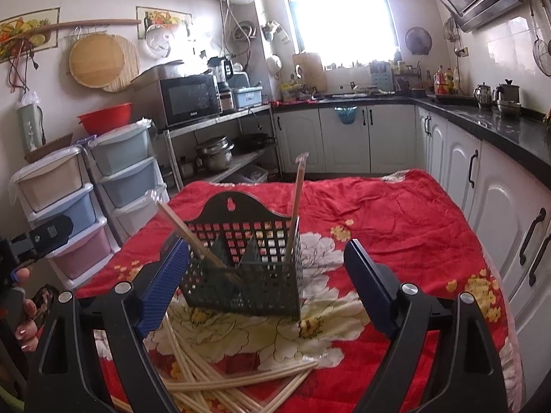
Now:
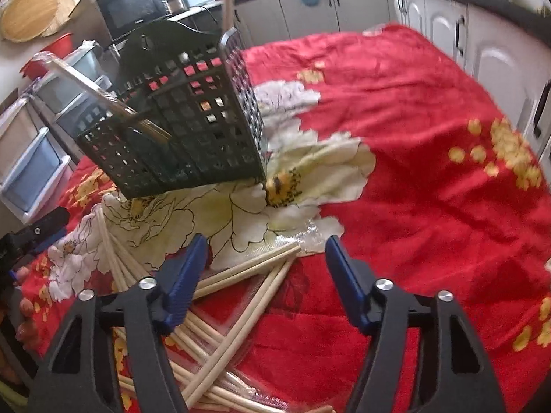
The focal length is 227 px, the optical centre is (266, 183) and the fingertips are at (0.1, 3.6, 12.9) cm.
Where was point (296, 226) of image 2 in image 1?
[316, 351]
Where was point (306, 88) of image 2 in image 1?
[336, 247]
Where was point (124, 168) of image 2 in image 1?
[197, 289]
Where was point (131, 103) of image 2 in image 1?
[213, 247]
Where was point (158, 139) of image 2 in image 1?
[234, 283]
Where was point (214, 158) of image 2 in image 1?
[268, 301]
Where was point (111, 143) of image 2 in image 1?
[195, 274]
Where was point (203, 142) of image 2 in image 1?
[263, 289]
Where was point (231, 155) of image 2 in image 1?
[280, 301]
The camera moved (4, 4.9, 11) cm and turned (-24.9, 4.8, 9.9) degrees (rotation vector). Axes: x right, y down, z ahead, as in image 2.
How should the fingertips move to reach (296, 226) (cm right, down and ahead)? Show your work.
Same point in image 1: (316, 351)
Lens distortion: too large to triangulate
Estimated depth ≈ 15.9 cm
Right of the camera = (x − centre x) × depth ÷ focal length = (296 − 266) × 15.9 ÷ 227 = 2.1 cm
Down from the camera = (y − centre y) × depth ÷ focal length = (226 − 183) × 15.9 ÷ 227 = 3.0 cm
From the fingertips = (right, down, depth) − fingertips = (2.1, 3.0, 15.9) − (0.1, 3.6, 12.9) = (2.0, -0.6, 3.0) cm
If I closed now, would that point be between the fingertips? no
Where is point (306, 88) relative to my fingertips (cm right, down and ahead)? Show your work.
Same point in image 1: (336, 247)
Lens distortion: too large to triangulate
Estimated depth ≈ 27.7 cm
Right of the camera ≈ 5.4 cm
Down from the camera ≈ -12.4 cm
From the fingertips = (right, down, depth) − fingertips = (5.4, -12.4, 27.7) − (0.1, 3.6, 12.9) = (5.3, -16.0, 14.8) cm
If I closed now, would that point be between the fingertips? no
